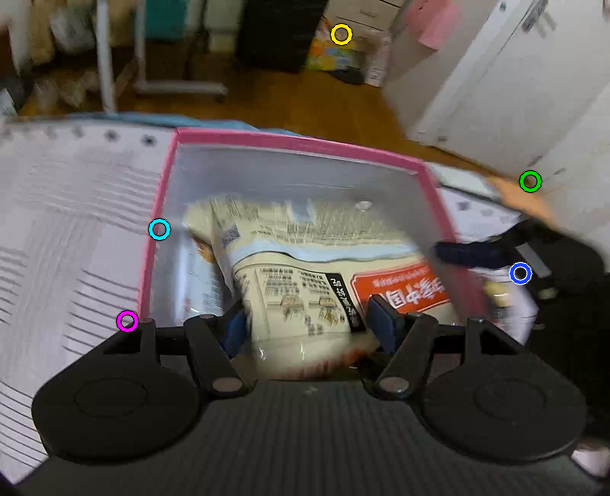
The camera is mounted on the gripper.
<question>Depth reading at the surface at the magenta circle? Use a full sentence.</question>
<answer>The photo places the surface at the magenta circle at a depth of 18.2 cm.</answer>
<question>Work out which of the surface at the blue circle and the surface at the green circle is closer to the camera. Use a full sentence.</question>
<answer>Of the surface at the blue circle and the surface at the green circle, the one in front from the camera's view is the surface at the blue circle.</answer>
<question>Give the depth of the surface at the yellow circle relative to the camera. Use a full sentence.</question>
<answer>The distance from the camera to the surface at the yellow circle is 123.3 cm.</answer>
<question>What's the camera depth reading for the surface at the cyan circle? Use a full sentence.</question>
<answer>In camera coordinates, the surface at the cyan circle has a depth of 14.5 cm.</answer>
